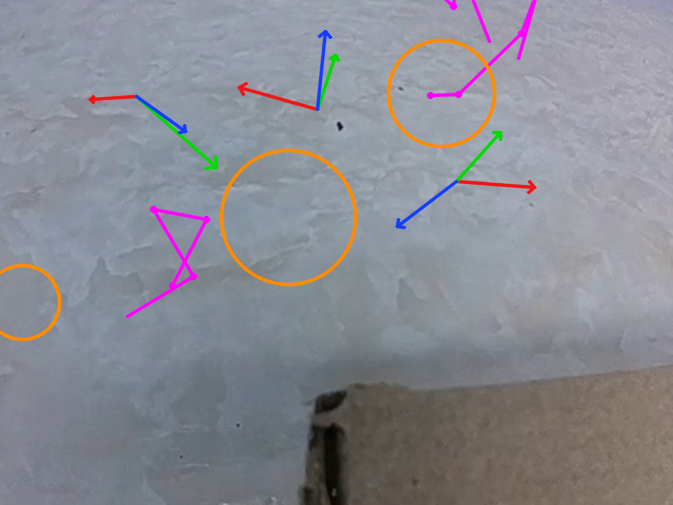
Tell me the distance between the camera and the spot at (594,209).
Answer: 238 mm.
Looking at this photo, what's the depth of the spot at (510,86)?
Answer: 309 mm.
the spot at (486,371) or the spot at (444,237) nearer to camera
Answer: The spot at (486,371).
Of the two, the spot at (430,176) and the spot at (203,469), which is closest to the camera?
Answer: The spot at (203,469).
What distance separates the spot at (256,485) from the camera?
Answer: 141 mm.
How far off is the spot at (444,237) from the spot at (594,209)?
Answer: 82 mm.
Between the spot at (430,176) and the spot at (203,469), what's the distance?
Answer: 156 mm.
